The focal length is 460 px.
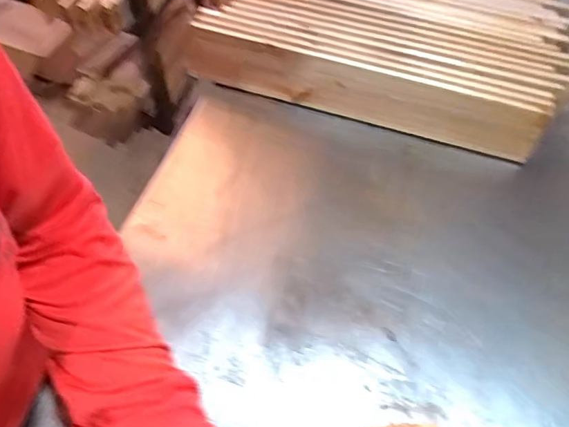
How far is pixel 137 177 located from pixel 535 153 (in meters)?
1.207

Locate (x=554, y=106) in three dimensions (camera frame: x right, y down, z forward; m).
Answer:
(0.338, -0.134, 0.585)

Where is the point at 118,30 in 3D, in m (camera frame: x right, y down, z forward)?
(-0.450, -0.498, 1.231)

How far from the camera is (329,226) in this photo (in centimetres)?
59.5

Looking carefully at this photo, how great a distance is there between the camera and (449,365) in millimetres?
509

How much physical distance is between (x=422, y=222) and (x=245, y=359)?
28.6cm

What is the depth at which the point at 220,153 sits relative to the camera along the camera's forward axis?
0.687m

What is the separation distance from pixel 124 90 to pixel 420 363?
1.166 metres

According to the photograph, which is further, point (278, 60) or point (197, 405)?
point (278, 60)

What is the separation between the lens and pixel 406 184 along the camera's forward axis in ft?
2.099

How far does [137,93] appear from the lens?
4.428 feet

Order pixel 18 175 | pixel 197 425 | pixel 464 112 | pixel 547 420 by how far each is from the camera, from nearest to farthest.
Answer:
pixel 18 175, pixel 197 425, pixel 547 420, pixel 464 112

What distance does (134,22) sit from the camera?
1.209 meters

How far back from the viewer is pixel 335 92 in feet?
2.146

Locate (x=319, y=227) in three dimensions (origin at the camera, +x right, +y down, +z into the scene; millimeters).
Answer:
(45, 18, 595)

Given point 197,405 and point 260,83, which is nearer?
point 197,405

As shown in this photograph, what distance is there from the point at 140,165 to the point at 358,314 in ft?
3.813

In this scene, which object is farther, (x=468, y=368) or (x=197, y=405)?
(x=468, y=368)

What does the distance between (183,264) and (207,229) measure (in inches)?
2.26

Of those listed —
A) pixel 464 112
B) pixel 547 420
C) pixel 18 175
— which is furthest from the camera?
pixel 464 112

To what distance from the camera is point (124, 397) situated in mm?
328

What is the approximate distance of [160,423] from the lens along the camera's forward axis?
329 mm

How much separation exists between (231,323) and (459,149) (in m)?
0.398
